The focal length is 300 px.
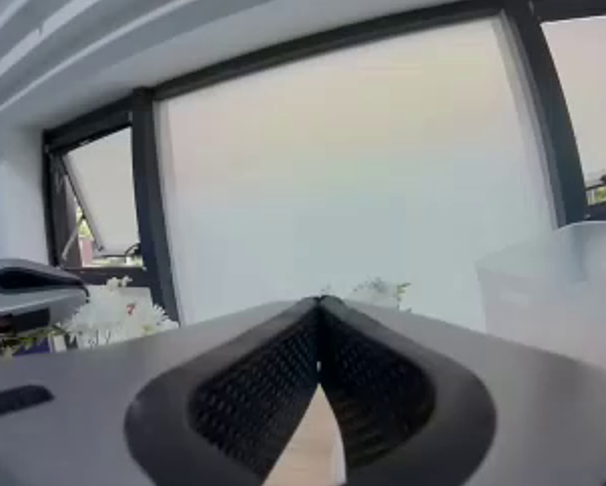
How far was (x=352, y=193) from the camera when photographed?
1079 mm

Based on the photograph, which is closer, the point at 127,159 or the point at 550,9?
the point at 550,9

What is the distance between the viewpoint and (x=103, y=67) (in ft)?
3.077

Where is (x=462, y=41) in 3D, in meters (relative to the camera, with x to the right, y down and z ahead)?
(0.586, -0.696, 0.837)

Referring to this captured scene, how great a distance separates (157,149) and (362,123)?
92.6 cm

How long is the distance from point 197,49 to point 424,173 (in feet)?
3.119

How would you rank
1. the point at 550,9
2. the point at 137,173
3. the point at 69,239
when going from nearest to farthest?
the point at 550,9 → the point at 137,173 → the point at 69,239

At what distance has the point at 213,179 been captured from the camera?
1239mm

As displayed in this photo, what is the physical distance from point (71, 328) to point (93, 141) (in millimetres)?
1593

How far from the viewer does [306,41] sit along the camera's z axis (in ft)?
3.081

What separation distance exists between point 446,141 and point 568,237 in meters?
0.527

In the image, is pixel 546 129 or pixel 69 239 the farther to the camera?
pixel 69 239

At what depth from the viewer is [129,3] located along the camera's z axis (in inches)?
31.39

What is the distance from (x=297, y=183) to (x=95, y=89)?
1014 mm

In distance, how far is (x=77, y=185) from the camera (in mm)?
1602

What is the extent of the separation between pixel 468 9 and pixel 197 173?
4.156 feet

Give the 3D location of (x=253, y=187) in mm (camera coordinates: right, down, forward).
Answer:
(-197, -213, 1190)

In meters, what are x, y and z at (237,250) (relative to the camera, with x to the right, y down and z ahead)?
(-0.267, 0.033, 1.269)

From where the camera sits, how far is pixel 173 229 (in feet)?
4.433

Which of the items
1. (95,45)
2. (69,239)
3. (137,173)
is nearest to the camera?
(95,45)

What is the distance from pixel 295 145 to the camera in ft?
3.614

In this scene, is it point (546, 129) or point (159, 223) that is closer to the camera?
point (546, 129)

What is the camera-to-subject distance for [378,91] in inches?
38.12
